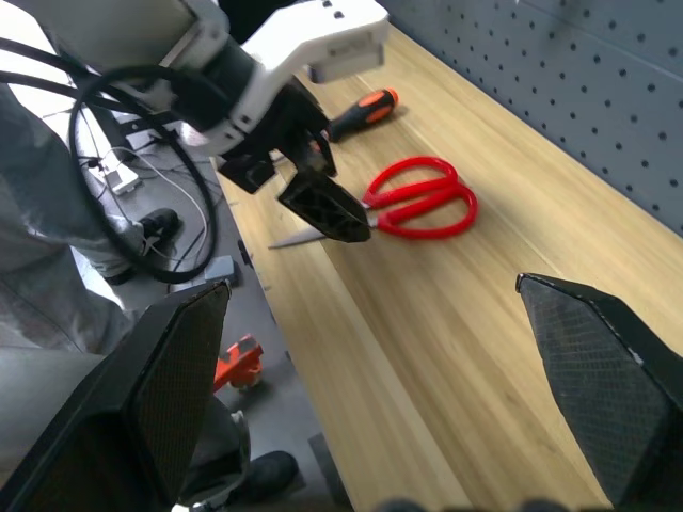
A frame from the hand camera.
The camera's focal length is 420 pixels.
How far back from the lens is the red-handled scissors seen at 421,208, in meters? 0.335 meters
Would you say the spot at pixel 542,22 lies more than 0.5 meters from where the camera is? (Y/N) N
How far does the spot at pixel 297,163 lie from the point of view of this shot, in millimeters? 250 millimeters
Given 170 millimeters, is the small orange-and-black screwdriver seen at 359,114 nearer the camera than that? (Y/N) N
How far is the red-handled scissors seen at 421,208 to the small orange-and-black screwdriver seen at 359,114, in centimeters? 12.9 centimeters
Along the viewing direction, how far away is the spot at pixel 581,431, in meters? 0.078 meters
